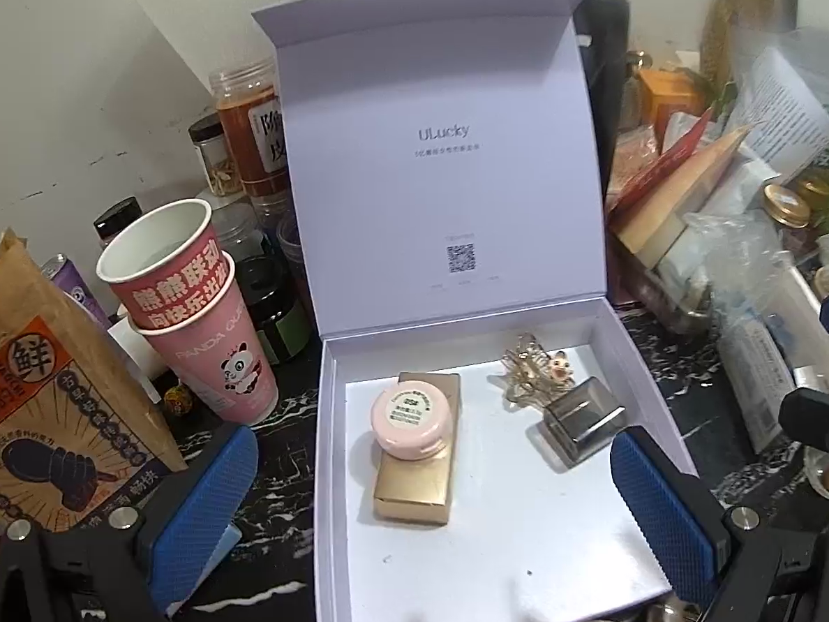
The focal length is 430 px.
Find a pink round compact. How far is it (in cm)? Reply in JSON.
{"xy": [410, 417], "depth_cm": 25.3}
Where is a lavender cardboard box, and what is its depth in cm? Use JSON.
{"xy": [441, 137], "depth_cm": 28.3}
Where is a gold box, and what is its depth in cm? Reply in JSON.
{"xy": [410, 489], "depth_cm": 24.0}
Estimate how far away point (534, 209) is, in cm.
29.9
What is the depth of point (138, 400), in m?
0.271
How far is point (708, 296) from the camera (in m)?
0.298
